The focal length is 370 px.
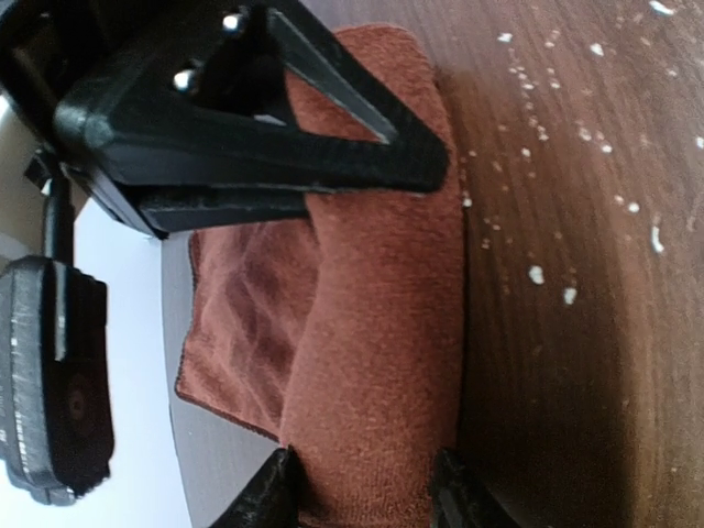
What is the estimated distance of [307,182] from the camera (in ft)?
0.255

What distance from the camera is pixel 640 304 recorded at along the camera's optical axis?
0.205 feet

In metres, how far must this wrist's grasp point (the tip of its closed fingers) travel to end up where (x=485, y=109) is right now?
0.105

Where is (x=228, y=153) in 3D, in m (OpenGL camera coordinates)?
(-0.026, 0.023, -0.065)

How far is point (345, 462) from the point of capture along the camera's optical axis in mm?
81

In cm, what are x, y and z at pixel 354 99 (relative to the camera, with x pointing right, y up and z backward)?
(-0.2, 4.1, -7.9)

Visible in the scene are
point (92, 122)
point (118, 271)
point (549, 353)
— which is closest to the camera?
point (92, 122)

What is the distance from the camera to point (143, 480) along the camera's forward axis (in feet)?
1.383

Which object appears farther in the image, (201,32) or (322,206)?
(322,206)

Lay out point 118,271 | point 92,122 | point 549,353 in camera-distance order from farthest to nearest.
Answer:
point 118,271
point 549,353
point 92,122

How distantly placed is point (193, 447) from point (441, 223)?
1.326 feet

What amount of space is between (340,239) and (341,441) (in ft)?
0.160

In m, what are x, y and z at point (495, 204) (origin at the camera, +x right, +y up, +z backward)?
(0.035, 0.019, -0.092)

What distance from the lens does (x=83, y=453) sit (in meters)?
0.063

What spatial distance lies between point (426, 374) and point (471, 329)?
2.2 centimetres

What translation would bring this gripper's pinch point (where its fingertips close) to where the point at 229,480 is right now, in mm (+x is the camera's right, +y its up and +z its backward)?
(-110, -116, -167)

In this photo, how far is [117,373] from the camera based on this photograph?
0.438 metres

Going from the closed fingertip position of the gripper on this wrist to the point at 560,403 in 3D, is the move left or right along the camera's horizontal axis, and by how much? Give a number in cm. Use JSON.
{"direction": "right", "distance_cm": 4.6}

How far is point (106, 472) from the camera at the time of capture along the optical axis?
0.071 meters

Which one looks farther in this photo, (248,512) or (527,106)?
(527,106)

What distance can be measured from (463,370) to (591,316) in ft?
0.129

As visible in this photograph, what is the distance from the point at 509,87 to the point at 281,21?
2.45 inches

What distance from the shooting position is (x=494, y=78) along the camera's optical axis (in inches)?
3.56

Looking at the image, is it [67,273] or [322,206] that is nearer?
[67,273]

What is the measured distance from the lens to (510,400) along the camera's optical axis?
0.086 metres

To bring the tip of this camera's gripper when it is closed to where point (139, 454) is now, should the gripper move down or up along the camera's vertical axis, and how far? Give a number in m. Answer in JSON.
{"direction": "down", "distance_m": 0.208}

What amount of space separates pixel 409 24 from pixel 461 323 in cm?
10.9
